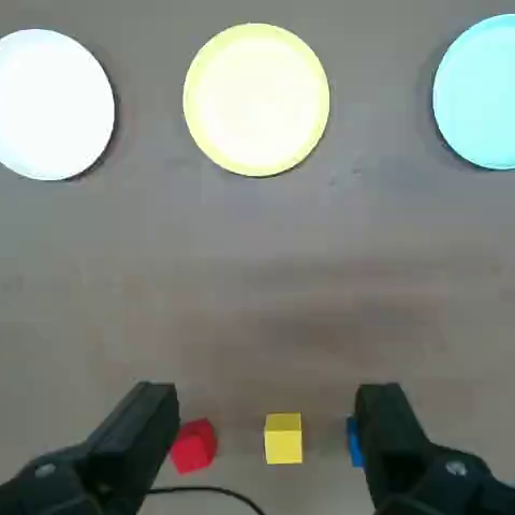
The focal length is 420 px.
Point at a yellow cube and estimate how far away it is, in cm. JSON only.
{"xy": [283, 438], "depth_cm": 55.6}
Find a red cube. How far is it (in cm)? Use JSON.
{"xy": [194, 444], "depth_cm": 55.6}
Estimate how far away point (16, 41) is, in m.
0.518
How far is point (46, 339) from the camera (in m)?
0.594
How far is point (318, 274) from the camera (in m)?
0.572
